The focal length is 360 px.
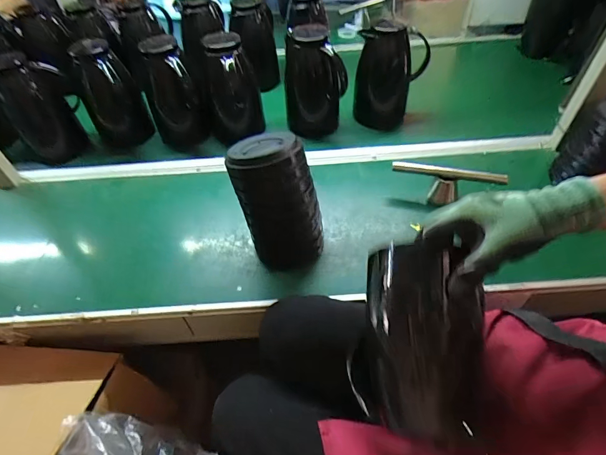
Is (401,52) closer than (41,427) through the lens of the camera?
No

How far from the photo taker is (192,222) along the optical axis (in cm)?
71.2

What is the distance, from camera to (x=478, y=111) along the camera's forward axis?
3.998 feet

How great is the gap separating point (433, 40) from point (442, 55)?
55 mm

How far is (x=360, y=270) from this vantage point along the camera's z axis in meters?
0.627

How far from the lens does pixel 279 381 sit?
523 mm

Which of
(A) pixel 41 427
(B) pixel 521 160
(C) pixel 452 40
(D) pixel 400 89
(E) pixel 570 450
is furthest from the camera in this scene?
(C) pixel 452 40

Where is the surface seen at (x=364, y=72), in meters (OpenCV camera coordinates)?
(0.143, -0.361, 0.846)

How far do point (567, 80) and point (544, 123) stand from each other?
228mm

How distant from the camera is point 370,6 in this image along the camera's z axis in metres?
1.298

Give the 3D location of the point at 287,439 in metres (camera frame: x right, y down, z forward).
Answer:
(-0.018, 0.253, 0.435)

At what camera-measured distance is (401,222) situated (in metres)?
0.683

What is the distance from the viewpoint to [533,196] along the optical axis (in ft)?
1.152

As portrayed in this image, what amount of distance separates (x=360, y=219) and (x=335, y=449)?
39.0 cm

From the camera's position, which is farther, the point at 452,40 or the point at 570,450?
the point at 452,40

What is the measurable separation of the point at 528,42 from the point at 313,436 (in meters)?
1.206

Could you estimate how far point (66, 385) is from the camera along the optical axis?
579mm

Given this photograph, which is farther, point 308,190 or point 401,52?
point 401,52

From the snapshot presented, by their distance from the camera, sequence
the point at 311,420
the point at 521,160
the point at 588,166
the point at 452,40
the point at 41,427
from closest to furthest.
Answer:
1. the point at 311,420
2. the point at 41,427
3. the point at 588,166
4. the point at 521,160
5. the point at 452,40

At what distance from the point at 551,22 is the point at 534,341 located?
1028mm

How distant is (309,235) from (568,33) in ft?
3.490

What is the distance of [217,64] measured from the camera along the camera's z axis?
2.428ft

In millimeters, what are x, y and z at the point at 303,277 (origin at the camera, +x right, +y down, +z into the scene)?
(2, 86, 621)
